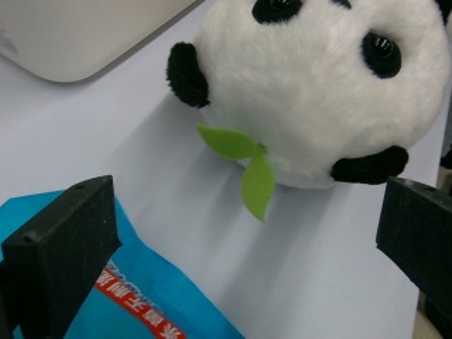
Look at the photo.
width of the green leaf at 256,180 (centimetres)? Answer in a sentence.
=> The real-world width of the green leaf at 256,180 is close to 1.6 centimetres.
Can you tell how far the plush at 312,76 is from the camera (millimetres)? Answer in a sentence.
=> The camera sees the plush at 312,76 at a depth of 129 millimetres.
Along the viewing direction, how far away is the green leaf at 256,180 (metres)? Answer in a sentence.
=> The estimated depth of the green leaf at 256,180 from the camera is 0.151 metres.
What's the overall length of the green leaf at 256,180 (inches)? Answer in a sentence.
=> The overall length of the green leaf at 256,180 works out to 1.1 inches.
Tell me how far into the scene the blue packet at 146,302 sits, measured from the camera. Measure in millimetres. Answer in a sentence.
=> The estimated depth of the blue packet at 146,302 from the camera is 119 millimetres.
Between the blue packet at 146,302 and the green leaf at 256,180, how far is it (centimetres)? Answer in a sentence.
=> The blue packet at 146,302 lies at a distance from the green leaf at 256,180 of about 7.3 centimetres.
